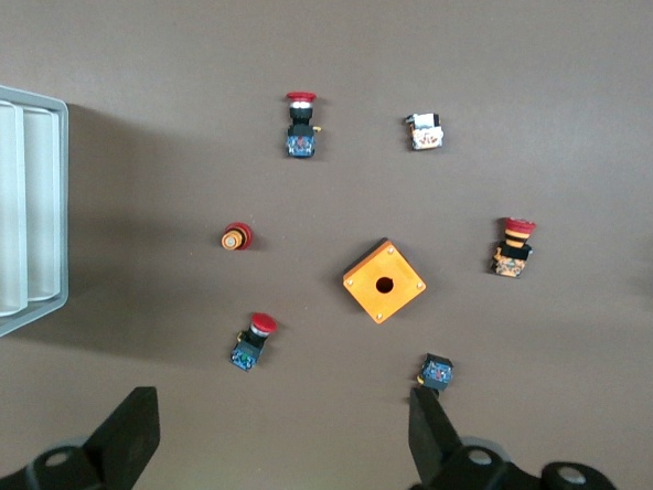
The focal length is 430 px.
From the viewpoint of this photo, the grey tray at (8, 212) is fifty centimetres away.
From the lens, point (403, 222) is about fifty-eight centimetres away.
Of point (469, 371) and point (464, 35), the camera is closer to point (464, 35).
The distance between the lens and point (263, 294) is sixty-one centimetres.
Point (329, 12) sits fifty-four centimetres from the camera.
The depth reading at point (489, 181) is fifty-seven centimetres.
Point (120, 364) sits sixty-four centimetres from the camera.
